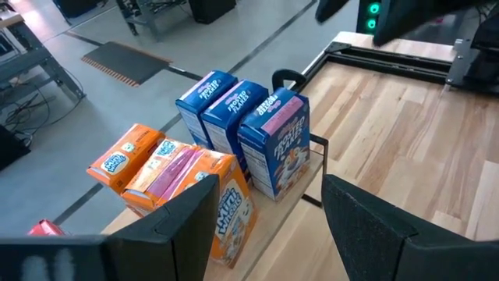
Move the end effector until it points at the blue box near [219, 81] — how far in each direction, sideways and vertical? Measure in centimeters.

4.9 centimetres to the left / 2.0 centimetres up.

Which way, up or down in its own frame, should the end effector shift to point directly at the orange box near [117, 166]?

Down.

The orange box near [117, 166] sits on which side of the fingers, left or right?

Left.

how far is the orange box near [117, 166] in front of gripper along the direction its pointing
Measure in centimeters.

12.0 centimetres.

